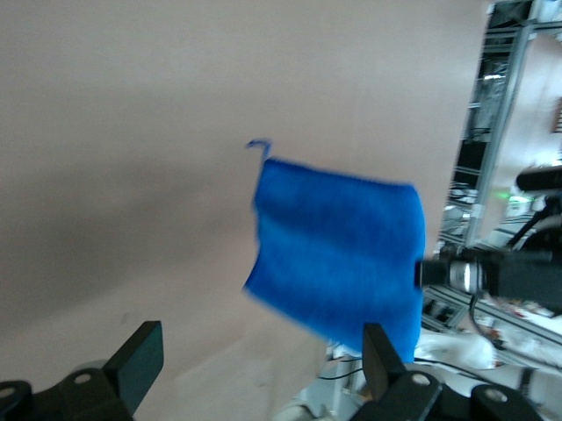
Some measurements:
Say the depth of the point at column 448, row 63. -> 1.120 m
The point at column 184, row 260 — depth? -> 0.586 m
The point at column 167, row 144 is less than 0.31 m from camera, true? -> No
